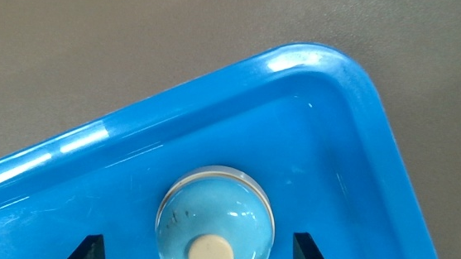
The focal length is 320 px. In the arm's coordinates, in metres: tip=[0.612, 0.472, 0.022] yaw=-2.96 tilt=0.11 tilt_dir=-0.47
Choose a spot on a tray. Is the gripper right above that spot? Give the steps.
Tray: at (292, 115)
Where the gripper would land: (198, 239)
Offset right in the image ≈ 0.051 m
Offset up in the image ≈ 0.063 m
Image right, in the arm's axes = (cos(yaw), sin(yaw)) = (cos(-2.96), sin(-2.96)) = (-0.984, -0.181)
Image up, in the arm's axes = (-sin(yaw), cos(yaw)) = (0.181, -0.984)
Move = offset right × image right + offset up × image up = 0.051 × (-0.984, -0.181) + 0.063 × (0.181, -0.984) = (-0.039, -0.071) m
Target = tip + move = (0.612, 0.472) + (-0.039, -0.071) = (0.573, 0.401) m
Length of the move = √((-0.039)² + (-0.071)²) = 0.081 m
Lined up (within 0.02 m)? 0.081 ≥ 0.02, so no
